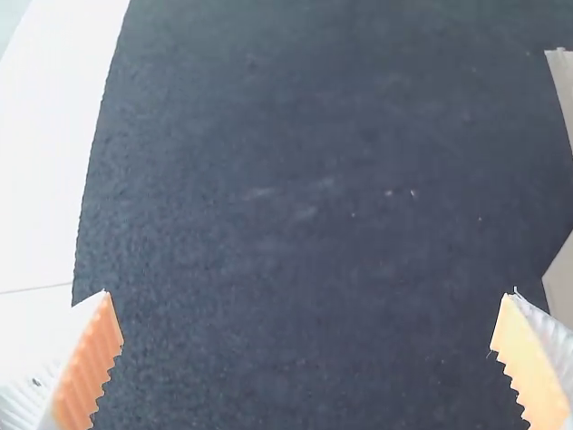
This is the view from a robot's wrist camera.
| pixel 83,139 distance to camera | 0.513 m. |
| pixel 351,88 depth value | 0.481 m. |
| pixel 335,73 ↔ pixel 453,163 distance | 0.159 m. |
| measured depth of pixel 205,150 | 0.466 m. |
